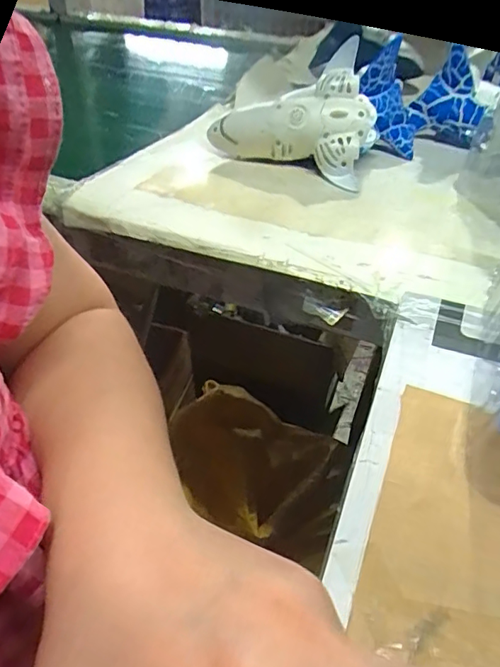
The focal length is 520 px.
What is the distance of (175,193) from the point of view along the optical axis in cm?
44.1

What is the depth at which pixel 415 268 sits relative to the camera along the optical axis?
0.37 metres

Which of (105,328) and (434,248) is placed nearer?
(105,328)

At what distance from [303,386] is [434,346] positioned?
3.071ft

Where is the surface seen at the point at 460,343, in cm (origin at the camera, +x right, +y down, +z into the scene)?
(13.0, 0.6, 32.1)

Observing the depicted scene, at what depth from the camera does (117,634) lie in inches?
5.02

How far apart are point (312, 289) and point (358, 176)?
18.0cm

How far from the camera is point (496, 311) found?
0.33 m

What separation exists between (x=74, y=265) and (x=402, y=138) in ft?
1.25

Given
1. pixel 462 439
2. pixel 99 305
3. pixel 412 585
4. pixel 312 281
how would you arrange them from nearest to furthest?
pixel 412 585
pixel 462 439
pixel 99 305
pixel 312 281

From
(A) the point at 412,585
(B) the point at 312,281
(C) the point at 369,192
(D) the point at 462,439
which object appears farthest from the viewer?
(C) the point at 369,192

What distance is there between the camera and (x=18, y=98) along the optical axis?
19.6cm

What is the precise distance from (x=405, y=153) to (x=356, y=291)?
268 mm

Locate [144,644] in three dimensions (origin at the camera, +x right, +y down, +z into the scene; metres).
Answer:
(-0.025, 0.074, 0.124)

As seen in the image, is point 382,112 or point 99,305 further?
point 382,112

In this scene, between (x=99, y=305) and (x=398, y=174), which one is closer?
(x=99, y=305)

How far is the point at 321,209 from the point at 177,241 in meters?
0.14

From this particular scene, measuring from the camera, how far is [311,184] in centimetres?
48.7

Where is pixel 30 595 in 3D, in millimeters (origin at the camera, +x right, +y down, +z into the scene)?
(-90, 107, 213)

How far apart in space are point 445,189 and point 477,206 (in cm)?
3.6

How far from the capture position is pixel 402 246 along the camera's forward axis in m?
0.39

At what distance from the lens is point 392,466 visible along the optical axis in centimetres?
25.6

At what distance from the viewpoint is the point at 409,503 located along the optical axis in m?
0.24
